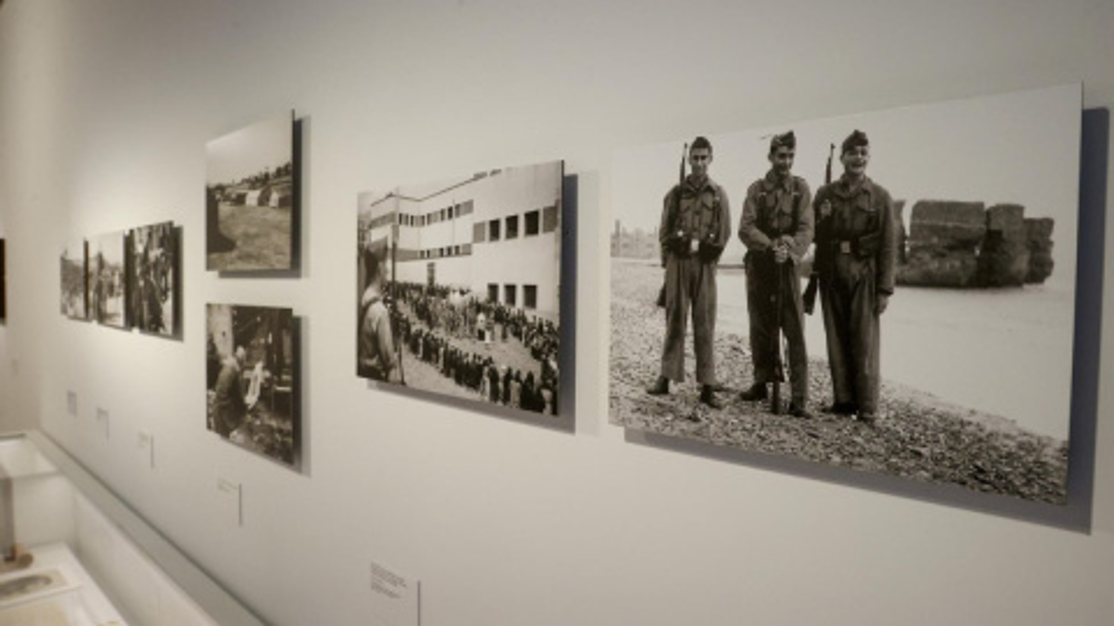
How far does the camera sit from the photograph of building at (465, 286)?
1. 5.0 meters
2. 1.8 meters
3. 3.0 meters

2.

